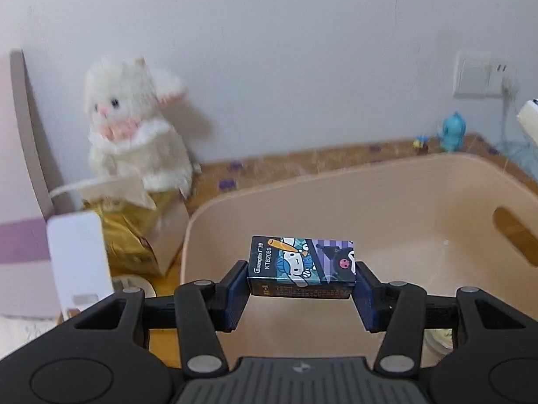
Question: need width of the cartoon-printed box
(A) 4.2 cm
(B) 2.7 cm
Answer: B

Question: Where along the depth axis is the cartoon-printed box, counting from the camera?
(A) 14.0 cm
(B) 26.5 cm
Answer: A

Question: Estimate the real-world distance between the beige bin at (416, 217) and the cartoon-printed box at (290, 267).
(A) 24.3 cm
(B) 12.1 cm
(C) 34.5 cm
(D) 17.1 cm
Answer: A

